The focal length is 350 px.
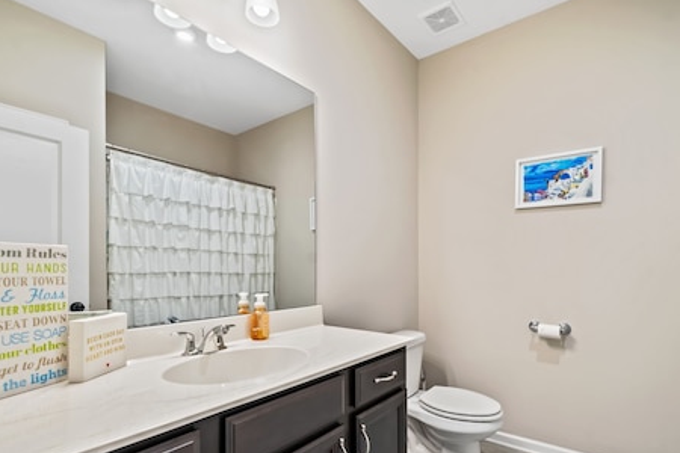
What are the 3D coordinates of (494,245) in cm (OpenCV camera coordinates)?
(100, 13, 213)

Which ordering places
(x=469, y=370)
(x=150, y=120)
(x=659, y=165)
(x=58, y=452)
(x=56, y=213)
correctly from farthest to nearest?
(x=469, y=370)
(x=659, y=165)
(x=150, y=120)
(x=56, y=213)
(x=58, y=452)

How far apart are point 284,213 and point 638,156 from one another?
1.83 m

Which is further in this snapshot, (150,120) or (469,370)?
(469,370)

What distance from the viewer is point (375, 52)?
229cm

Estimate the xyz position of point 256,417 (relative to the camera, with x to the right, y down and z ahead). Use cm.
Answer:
(-19, 45, 81)

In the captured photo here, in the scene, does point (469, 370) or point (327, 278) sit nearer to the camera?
point (327, 278)

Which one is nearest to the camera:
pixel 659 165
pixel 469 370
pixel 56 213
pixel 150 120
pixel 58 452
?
pixel 58 452

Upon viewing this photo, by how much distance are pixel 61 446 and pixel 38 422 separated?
0.46 ft

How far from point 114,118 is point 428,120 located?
1.93 meters

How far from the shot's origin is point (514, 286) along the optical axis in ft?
6.65

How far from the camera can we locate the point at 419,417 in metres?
1.69

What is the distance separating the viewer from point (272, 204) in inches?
64.8

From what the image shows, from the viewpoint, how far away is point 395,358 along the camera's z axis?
4.10ft

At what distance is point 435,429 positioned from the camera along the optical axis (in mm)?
1627

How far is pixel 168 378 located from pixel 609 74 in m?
2.45

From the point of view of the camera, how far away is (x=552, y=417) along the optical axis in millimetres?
1818

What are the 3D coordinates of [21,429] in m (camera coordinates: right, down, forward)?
(-0.55, 0.36, 0.64)

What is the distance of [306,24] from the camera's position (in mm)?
1885

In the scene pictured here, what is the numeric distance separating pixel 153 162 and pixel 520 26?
2.19m

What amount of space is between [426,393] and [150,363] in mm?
1455

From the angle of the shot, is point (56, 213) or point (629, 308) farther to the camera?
point (629, 308)

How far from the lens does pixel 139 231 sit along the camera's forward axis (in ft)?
4.10
